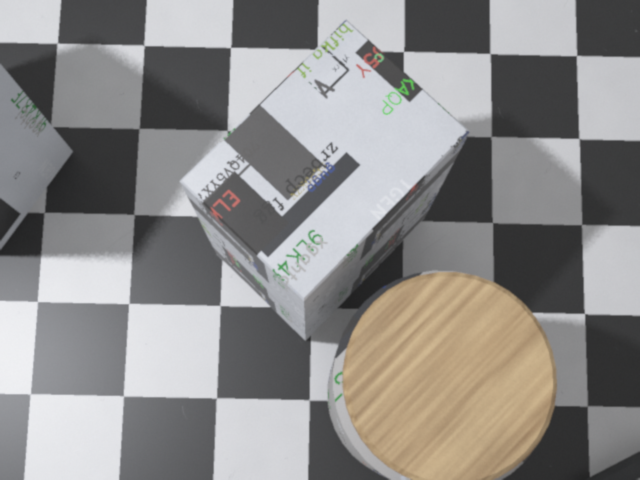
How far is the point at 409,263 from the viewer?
533 millimetres

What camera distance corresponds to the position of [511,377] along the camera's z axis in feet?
1.232

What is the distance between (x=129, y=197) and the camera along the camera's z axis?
1.765 ft

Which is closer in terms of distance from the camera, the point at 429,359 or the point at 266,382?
the point at 429,359

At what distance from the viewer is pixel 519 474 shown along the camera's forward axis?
512 millimetres

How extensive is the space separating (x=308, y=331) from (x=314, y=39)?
0.170 metres

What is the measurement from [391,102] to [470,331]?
0.305ft

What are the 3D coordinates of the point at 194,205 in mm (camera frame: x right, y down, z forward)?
(-52, -14, 410)

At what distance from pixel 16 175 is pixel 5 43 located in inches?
3.98

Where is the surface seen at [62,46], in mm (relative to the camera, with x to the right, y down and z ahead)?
(-143, -108, 554)

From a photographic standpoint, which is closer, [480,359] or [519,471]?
[480,359]

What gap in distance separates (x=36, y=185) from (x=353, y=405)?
239 mm

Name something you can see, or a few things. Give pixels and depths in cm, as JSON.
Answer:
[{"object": "jar", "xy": [442, 380], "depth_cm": 37.5}]

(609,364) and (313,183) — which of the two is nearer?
(313,183)

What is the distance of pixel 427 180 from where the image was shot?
39.7cm

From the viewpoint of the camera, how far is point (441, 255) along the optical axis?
534 millimetres

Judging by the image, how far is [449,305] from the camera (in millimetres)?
381

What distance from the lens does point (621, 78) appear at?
21.82 inches
